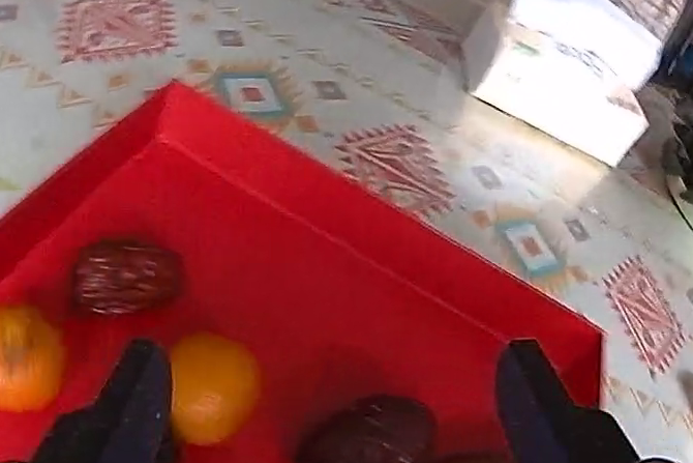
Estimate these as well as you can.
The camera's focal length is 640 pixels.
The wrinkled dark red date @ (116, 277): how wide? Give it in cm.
2.5 cm
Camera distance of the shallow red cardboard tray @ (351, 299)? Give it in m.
0.271 m
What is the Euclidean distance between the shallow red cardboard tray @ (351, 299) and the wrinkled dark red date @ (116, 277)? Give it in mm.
105 mm
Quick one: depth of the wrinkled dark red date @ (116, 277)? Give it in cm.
20.7 cm
